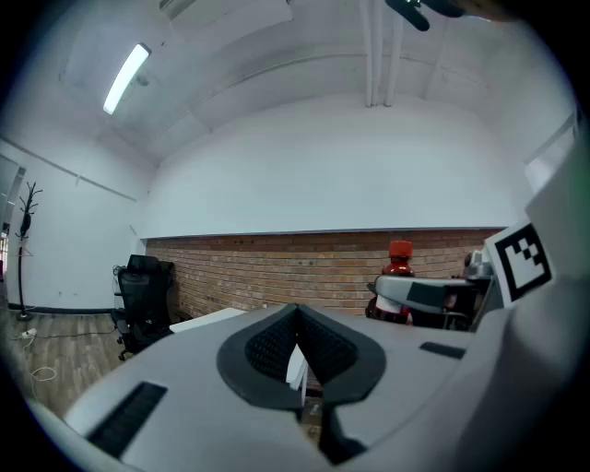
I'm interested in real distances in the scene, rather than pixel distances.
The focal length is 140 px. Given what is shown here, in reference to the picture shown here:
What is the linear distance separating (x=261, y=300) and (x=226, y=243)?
655 millimetres

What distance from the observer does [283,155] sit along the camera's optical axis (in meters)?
1.169

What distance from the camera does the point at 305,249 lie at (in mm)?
1096

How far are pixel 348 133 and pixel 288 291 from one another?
1.467m

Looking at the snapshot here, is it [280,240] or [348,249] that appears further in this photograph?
[280,240]

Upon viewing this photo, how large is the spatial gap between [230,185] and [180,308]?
5.396ft

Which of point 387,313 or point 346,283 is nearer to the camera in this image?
point 387,313

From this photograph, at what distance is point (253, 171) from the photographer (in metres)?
1.229

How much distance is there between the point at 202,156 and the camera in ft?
5.168

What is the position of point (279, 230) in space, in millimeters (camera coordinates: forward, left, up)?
(1032, 116, 36)

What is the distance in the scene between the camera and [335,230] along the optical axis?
0.940 meters

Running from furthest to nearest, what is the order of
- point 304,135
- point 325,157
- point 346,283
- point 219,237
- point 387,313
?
point 219,237, point 304,135, point 325,157, point 346,283, point 387,313

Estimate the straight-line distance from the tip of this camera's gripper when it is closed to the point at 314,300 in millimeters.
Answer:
996

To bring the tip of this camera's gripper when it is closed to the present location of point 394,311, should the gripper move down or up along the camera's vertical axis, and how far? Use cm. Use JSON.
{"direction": "down", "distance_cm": 3.4}

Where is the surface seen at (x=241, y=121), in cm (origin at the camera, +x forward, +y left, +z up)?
(151.4, 74.0, 157.0)

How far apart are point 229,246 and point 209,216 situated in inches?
14.62

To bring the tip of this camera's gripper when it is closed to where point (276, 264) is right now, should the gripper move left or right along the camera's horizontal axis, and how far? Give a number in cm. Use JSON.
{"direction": "left", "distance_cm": 16.7}

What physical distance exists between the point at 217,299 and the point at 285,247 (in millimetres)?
892

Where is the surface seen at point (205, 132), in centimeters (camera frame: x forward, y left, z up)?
(171.6, 146.4, 168.6)

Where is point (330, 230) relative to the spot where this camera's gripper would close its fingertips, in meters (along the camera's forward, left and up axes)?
(0.844, -0.238, 0.087)

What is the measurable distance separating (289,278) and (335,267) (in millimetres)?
364

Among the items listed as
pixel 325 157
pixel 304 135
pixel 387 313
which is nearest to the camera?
pixel 387 313

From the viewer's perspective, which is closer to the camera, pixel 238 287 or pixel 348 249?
pixel 348 249

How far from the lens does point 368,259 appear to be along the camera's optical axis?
3.140ft

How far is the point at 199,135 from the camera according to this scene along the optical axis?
1764 millimetres

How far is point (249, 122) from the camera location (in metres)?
1.453

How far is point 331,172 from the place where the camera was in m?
1.008
